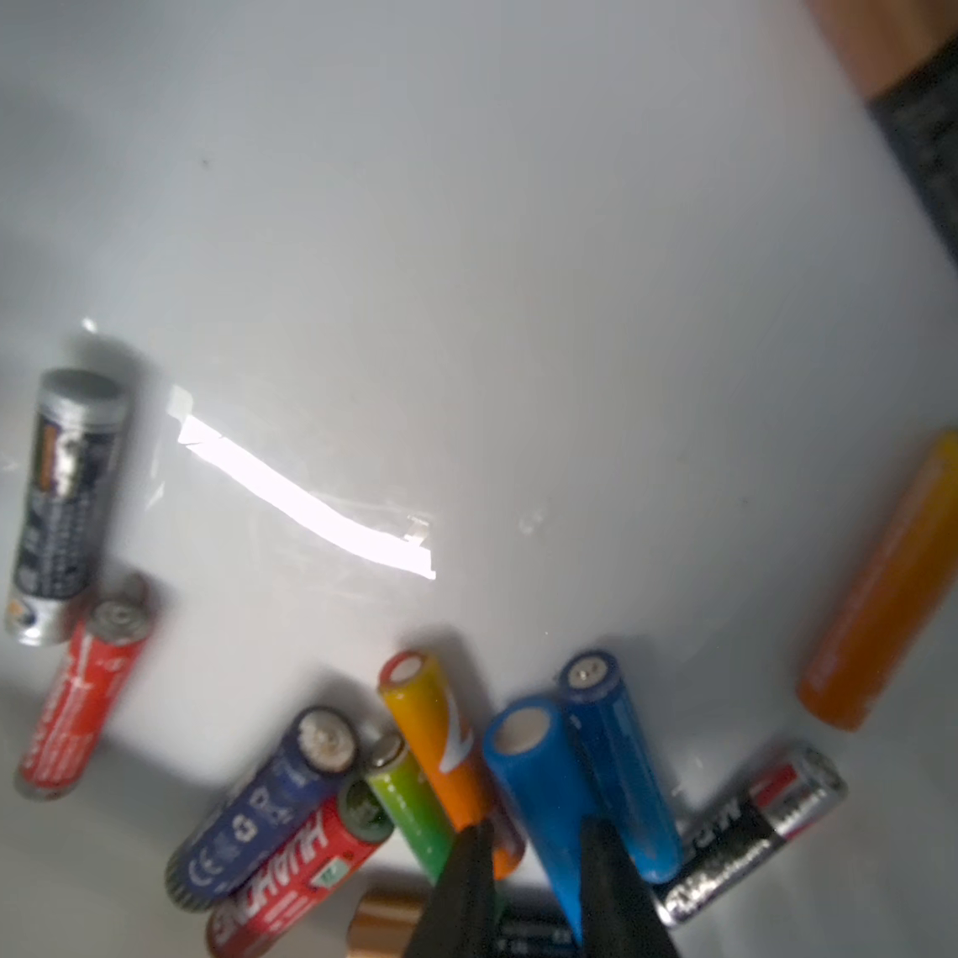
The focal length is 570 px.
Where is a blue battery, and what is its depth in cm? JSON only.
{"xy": [601, 712], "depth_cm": 9.2}
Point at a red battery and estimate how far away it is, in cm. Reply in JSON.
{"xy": [343, 831], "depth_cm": 10.0}
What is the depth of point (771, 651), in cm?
9.4
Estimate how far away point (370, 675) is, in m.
0.10
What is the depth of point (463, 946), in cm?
6.6
